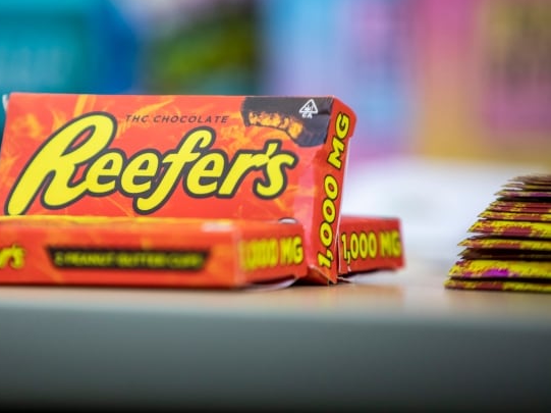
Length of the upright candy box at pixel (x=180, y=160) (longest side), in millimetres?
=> approx. 128 millimetres
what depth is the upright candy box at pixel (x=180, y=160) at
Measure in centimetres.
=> approx. 64.2 centimetres
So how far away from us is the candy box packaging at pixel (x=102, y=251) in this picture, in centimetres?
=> approx. 57.6 centimetres
